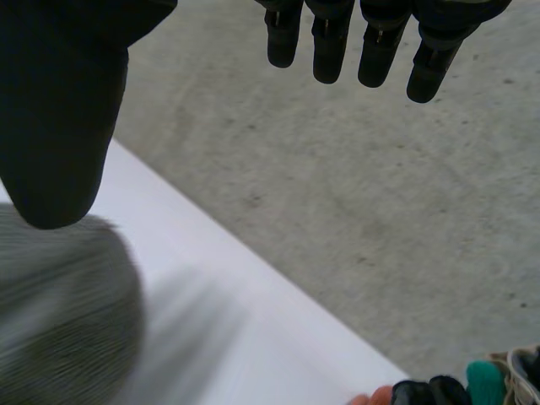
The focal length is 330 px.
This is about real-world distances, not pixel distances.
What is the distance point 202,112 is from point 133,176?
0.15 m

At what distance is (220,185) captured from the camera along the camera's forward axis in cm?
57.1

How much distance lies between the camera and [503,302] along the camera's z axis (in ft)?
1.66

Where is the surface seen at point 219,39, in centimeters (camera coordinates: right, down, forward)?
(-7.7, -26.0, 53.7)

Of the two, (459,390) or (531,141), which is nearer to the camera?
(459,390)

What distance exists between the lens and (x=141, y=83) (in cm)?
57.3

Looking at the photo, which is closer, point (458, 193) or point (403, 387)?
point (403, 387)

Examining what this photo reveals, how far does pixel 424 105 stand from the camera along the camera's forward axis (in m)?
0.49

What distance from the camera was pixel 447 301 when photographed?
521 millimetres

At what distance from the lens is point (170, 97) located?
1.859 ft

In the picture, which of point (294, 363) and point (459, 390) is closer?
point (459, 390)

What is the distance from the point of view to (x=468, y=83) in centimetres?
47.2

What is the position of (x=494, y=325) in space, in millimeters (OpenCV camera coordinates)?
(355, 196, 514)

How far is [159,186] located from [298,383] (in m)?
0.37

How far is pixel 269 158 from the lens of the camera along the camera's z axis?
0.55 meters

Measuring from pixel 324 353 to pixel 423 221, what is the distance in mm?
249

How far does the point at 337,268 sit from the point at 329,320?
0.08m
